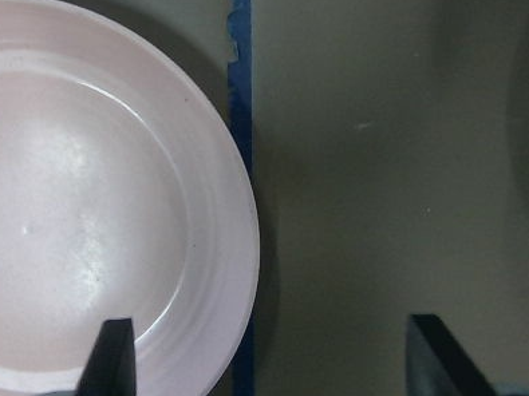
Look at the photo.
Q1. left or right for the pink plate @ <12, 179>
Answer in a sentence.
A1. I'd say left.

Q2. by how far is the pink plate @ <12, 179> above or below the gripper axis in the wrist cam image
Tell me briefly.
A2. 2.0 centimeters up in the wrist view.

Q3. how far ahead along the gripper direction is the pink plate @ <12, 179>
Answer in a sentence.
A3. That'd be 11.3 centimeters.

